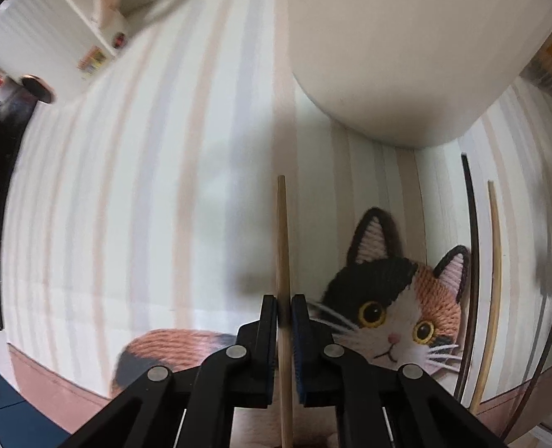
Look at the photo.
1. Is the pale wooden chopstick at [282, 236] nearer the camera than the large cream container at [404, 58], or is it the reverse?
large cream container
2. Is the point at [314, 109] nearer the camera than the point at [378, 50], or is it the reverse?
point at [378, 50]
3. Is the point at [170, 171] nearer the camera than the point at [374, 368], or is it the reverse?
point at [374, 368]
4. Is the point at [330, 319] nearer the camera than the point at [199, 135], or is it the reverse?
point at [330, 319]
